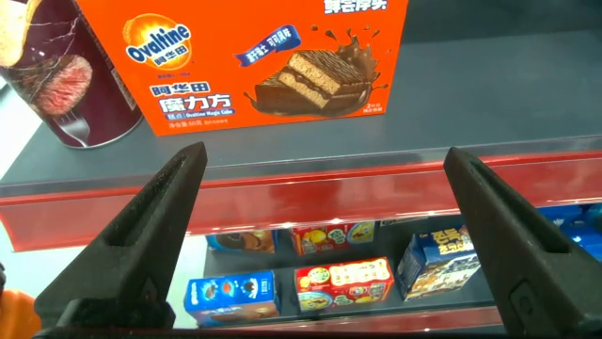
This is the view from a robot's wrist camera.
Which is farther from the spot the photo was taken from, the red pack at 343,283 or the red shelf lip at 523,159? The red pack
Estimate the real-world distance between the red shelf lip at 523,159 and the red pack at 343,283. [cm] About 31.7 cm
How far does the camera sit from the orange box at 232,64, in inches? About 7.2 in
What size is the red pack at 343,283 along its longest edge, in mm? About 143 mm
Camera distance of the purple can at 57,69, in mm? About 179 mm
